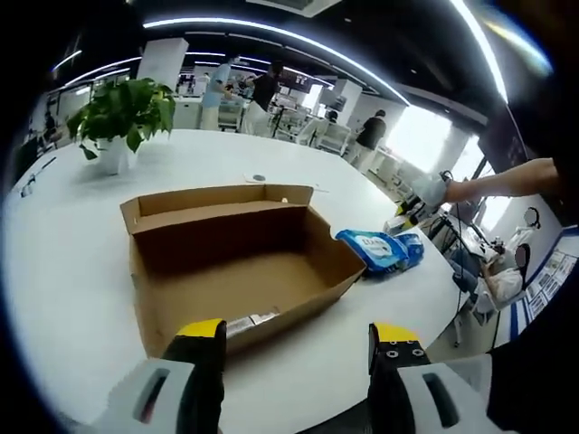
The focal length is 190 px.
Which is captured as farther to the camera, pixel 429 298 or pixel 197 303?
pixel 429 298

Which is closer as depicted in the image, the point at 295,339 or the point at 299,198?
the point at 295,339

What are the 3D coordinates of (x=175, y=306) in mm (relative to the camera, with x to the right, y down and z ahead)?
(-164, 95, 205)

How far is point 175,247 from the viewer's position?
0.221 metres

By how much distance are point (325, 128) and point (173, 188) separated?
2992mm

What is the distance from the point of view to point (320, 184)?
68.0cm

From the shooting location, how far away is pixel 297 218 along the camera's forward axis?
1.110 feet

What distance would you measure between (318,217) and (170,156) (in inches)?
22.01

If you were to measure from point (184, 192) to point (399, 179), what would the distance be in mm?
4273

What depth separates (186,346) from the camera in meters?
0.067

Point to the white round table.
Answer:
[63,271]

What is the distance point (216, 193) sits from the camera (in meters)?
0.367

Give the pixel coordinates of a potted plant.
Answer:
(122, 117)

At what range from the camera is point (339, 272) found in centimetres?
30.4

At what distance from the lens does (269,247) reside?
34.4cm

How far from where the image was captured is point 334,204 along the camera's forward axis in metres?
0.589

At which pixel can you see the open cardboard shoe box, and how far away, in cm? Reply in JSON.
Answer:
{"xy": [237, 262], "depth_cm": 29.9}

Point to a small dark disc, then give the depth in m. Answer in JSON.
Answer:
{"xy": [259, 178], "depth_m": 0.558}

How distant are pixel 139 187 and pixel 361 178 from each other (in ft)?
3.246

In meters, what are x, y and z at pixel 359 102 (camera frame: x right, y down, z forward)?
(1.912, -4.146, 4.662)

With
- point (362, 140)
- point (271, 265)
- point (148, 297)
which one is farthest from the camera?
point (362, 140)
